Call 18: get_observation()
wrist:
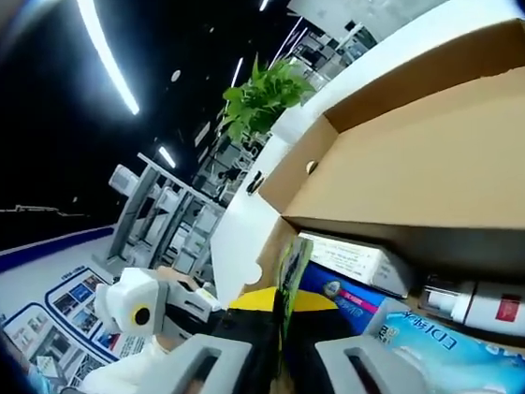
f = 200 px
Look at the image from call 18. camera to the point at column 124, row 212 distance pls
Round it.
About 1.9 meters from the camera.
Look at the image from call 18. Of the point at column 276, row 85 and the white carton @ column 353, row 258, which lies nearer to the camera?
That's the white carton @ column 353, row 258.
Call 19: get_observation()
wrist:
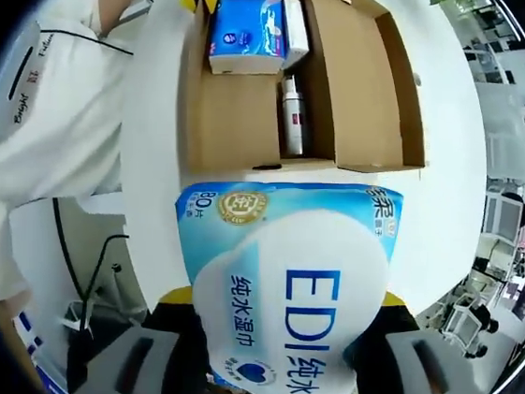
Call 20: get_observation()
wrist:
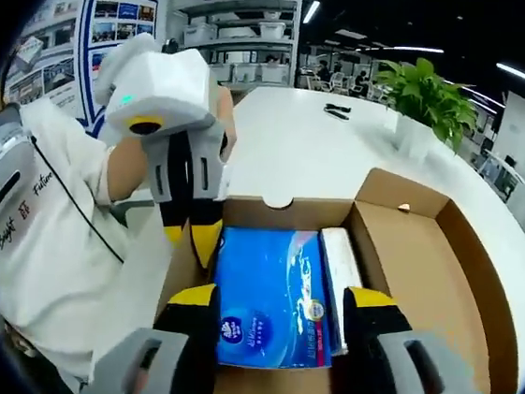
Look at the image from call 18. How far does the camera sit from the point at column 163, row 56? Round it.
The point at column 163, row 56 sits about 2.0 meters away.
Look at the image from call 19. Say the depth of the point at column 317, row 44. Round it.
About 0.2 meters from the camera.
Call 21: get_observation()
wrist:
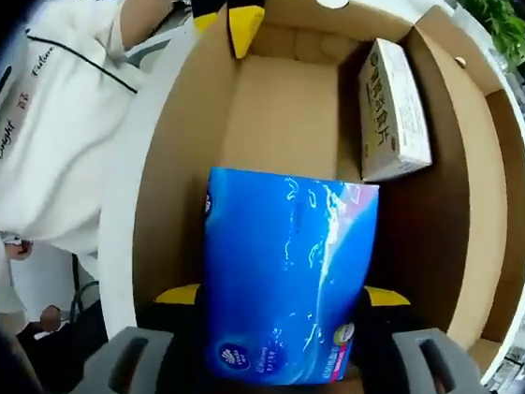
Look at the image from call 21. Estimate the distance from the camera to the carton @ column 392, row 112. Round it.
I'd say 0.1 meters.
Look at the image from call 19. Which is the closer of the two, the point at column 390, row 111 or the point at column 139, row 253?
Going with the point at column 390, row 111.
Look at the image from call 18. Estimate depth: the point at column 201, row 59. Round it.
The camera is 2.9 meters from the point at column 201, row 59.
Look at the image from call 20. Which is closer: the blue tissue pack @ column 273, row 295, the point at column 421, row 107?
The blue tissue pack @ column 273, row 295 is in front.
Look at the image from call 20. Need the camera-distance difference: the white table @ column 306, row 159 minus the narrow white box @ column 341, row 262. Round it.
That's about 0.3 meters.
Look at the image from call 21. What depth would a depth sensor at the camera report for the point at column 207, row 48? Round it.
Roughly 0.1 meters from the viewpoint.
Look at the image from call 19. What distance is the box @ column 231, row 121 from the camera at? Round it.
Approximately 0.3 meters.
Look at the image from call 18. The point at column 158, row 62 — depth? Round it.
Depth: 2.0 meters.
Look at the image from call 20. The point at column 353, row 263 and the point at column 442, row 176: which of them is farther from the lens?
The point at column 442, row 176 lies farther out.
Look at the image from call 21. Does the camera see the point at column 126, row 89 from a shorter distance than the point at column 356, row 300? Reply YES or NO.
NO
